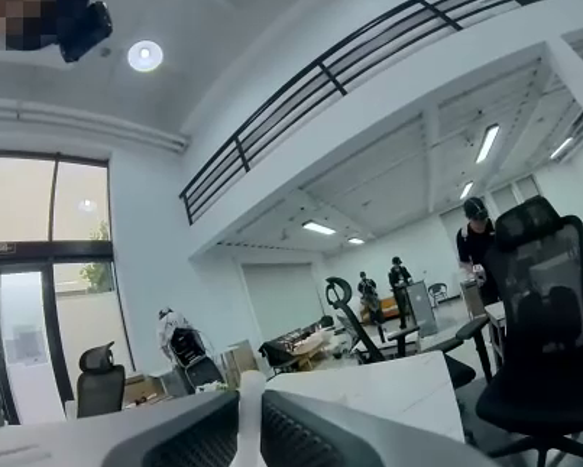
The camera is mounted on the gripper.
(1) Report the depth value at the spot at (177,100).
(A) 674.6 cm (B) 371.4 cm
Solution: (B) 371.4 cm
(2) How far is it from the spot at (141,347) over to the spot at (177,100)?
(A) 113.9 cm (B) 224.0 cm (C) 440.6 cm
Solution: (C) 440.6 cm
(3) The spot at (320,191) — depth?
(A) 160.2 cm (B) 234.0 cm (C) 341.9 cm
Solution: (C) 341.9 cm
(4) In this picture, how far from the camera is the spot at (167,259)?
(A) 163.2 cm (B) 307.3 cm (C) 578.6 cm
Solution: (B) 307.3 cm
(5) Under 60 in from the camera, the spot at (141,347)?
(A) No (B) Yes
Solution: (A) No
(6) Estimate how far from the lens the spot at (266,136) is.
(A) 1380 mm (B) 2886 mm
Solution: (B) 2886 mm
